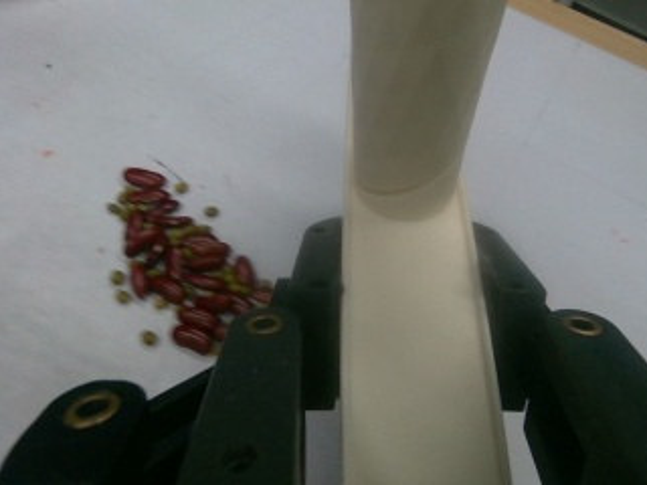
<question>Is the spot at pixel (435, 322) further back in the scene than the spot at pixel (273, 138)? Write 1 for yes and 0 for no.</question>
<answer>0</answer>
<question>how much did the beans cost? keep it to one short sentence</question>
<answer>i can't tell what they cost from a photo.</answer>
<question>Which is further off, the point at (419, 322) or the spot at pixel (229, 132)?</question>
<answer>the spot at pixel (229, 132)</answer>
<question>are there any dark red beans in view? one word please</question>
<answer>yes</answer>
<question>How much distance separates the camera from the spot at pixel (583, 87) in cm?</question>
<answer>28.3 centimetres</answer>
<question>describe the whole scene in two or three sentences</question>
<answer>a dark gripper holds a cream-coloured piece with a flat lower part and a rounded upper part, above a white surface. to the left is a small pile of dark red beans mixed with little green ones, with a few of the green ones scattered around it. a strip of light brown edging shows in the top right corner.</answer>
